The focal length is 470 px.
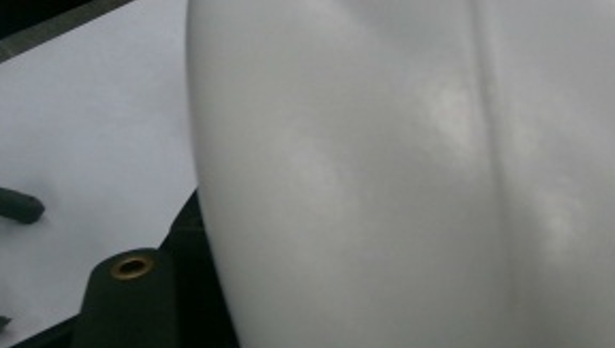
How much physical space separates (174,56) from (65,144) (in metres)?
0.129

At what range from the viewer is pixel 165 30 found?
484 mm

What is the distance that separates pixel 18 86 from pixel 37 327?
0.797 ft

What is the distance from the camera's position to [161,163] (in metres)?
0.387

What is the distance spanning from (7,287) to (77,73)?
0.691ft

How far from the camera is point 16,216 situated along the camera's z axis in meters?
0.351

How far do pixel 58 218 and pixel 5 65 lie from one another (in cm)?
20.2

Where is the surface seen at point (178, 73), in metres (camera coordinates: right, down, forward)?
(-0.122, -0.096, 0.446)

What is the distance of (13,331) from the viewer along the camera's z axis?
31.8cm

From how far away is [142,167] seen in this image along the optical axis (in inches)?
15.23

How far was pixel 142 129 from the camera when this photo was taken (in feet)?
1.343

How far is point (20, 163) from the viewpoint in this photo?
1.301ft

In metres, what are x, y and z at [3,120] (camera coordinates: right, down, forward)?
(-0.267, -0.048, 0.425)

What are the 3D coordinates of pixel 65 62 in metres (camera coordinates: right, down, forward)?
(-0.235, -0.109, 0.463)

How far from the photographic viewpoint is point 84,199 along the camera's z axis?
373 mm

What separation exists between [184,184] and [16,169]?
142 mm

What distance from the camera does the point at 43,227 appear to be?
1.183 feet
